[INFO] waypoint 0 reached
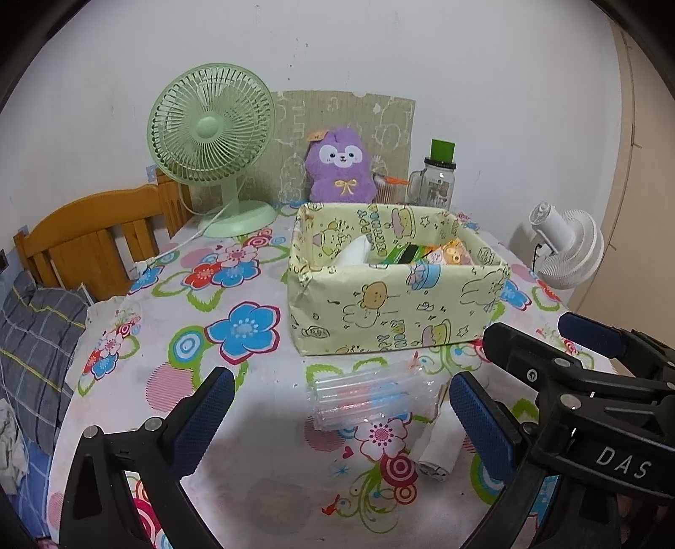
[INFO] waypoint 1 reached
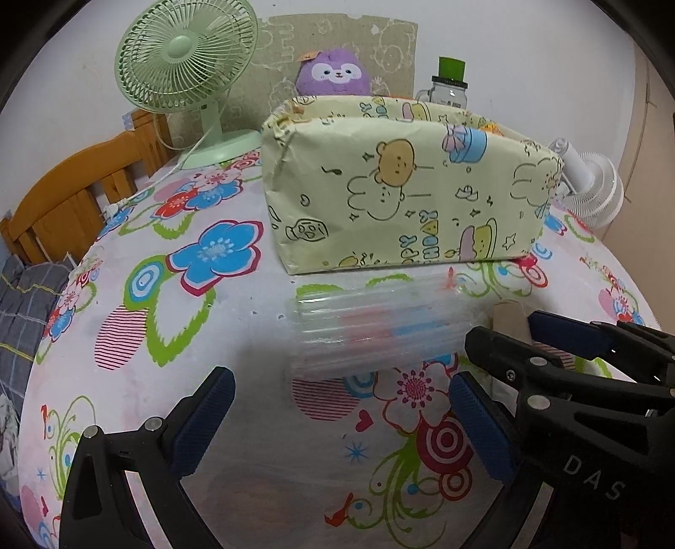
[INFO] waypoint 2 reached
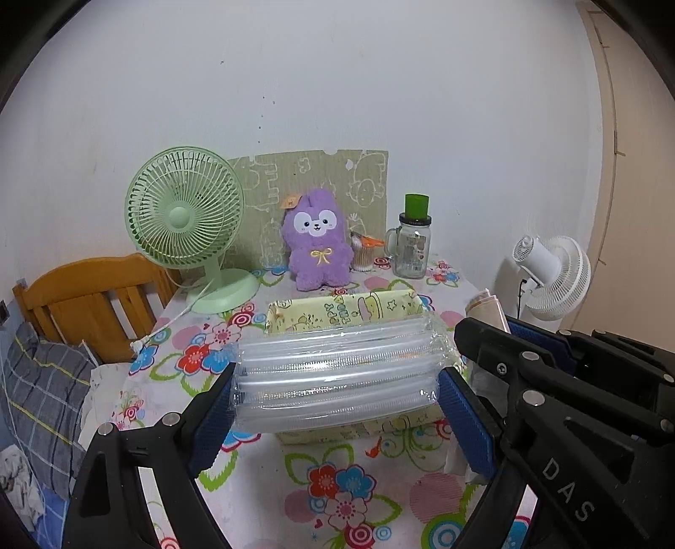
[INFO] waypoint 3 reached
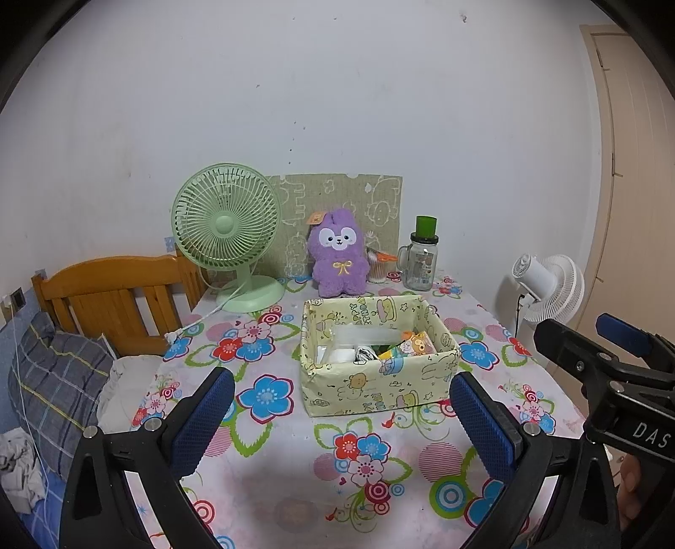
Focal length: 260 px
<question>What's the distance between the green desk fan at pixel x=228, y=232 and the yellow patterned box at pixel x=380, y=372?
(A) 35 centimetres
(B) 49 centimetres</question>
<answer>A</answer>
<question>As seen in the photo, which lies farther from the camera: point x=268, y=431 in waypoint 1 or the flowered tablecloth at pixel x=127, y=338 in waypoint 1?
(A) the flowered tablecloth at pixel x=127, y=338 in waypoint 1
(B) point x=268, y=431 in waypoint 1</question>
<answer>A</answer>
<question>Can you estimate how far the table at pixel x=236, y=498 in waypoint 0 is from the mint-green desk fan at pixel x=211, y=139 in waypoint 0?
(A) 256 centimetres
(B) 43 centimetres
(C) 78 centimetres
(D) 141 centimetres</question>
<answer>B</answer>
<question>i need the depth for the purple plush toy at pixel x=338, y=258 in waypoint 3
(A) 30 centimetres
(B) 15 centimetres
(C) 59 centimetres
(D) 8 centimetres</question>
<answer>C</answer>
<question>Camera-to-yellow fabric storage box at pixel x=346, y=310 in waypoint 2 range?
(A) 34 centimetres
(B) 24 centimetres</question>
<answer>A</answer>
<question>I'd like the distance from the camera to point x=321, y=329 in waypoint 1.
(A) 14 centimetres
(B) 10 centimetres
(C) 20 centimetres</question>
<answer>A</answer>
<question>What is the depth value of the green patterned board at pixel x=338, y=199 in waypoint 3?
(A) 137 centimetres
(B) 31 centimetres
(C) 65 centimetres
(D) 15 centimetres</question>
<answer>C</answer>
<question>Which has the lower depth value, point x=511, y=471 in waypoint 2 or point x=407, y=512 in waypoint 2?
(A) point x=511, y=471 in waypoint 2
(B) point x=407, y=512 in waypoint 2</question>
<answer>A</answer>
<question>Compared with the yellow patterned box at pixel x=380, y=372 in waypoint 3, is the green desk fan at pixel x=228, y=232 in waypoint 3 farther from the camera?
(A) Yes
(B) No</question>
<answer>A</answer>
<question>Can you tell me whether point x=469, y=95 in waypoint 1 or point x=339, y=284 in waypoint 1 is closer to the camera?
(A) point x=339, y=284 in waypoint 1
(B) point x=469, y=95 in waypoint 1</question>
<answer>A</answer>
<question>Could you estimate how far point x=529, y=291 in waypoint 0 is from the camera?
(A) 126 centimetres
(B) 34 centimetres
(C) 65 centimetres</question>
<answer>B</answer>
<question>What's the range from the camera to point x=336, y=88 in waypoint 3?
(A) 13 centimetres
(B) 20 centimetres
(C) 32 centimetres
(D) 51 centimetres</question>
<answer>D</answer>
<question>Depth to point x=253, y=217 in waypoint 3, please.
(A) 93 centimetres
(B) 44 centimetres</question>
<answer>B</answer>
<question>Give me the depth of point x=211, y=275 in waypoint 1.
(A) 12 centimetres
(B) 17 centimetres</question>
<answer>B</answer>
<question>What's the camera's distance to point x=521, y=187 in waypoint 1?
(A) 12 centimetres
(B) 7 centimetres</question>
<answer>A</answer>
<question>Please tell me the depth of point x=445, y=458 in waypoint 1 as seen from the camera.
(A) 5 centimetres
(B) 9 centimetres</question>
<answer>B</answer>
